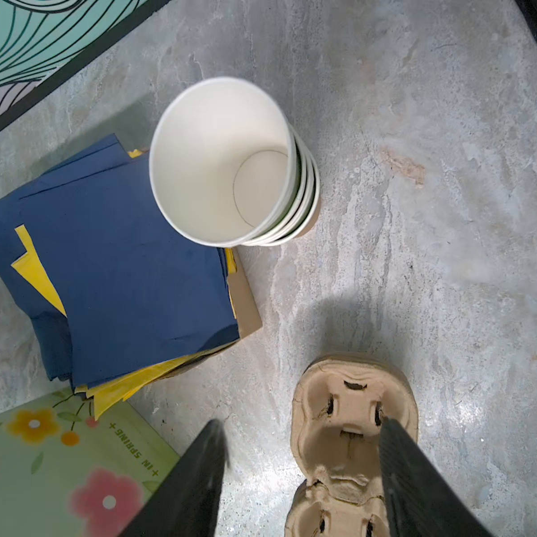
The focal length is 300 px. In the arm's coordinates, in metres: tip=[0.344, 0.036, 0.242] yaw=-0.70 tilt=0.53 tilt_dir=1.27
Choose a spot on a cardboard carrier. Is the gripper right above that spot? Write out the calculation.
Cardboard carrier: at (352, 418)
Going straight down, the gripper lands at: (346, 318)
Error right in the picture ≈ 0.007 m
Error up in the picture ≈ -0.088 m
Picture right, in the arm's axes = (cos(yaw), sin(yaw)) = (cos(-0.70), sin(-0.70)) = (0.765, -0.644)
Picture up, in the arm's axes = (-sin(yaw), cos(yaw)) = (0.644, 0.765)
Move = error right · picture right + error up · picture up = 0.007 · (0.765, -0.644) + (-0.088) · (0.644, 0.765) = (-0.051, -0.072) m
New position = tip + move = (0.344, 0.036) + (-0.051, -0.072) = (0.293, -0.036) m
Distance to move = √((-0.051)² + (-0.072)²) = 0.088 m
Lined up (within 0.02 m)? 0.088 ≥ 0.02, so no
